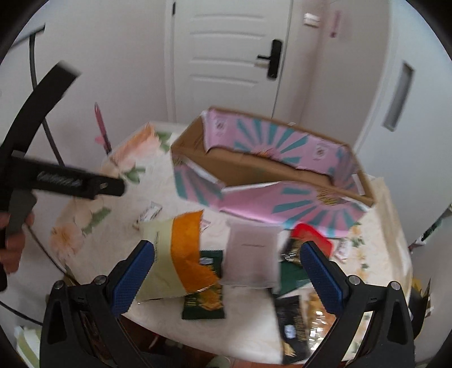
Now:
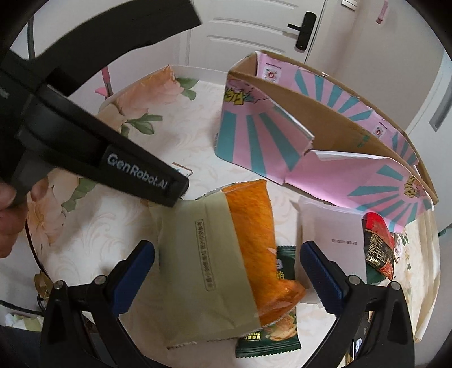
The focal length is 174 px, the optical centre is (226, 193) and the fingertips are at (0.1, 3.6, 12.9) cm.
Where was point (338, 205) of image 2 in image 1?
[265, 221]
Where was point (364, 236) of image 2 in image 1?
[289, 242]
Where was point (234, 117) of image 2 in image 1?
[179, 173]
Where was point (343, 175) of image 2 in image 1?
[257, 199]
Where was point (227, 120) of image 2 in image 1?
[177, 174]
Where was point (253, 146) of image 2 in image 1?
[195, 189]
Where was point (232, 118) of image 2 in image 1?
[179, 173]
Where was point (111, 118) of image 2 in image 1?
[109, 172]
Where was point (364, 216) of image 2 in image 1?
[294, 227]
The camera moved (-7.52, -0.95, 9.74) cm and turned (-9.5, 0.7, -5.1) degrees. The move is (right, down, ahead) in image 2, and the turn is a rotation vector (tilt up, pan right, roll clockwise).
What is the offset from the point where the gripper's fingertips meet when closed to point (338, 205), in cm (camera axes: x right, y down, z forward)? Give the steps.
Match in image 1: (265, 221)
Lens distortion: too large to triangulate
Estimated depth ≈ 17.7 cm
Right of the camera ≈ 13.4 cm
Down from the camera ≈ 1.5 cm
From the fingertips = (right, down, depth) - fingertips = (13.4, 1.5, 17.7) - (0.1, 3.6, 12.9) = (13.3, -2.1, 4.8) cm
Would closing now pinch that exact spot? no
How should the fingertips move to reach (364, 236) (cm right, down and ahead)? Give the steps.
Match in image 1: (289, 242)
Lens distortion: too large to triangulate
Estimated depth ≈ 14.9 cm
Right of the camera ≈ 16.0 cm
Down from the camera ≈ 5.0 cm
From the fingertips = (right, down, depth) - fingertips = (16.0, 5.0, 14.9) - (0.1, 3.6, 12.9) = (15.9, 1.4, 2.0) cm
Would closing now pinch that exact spot? no
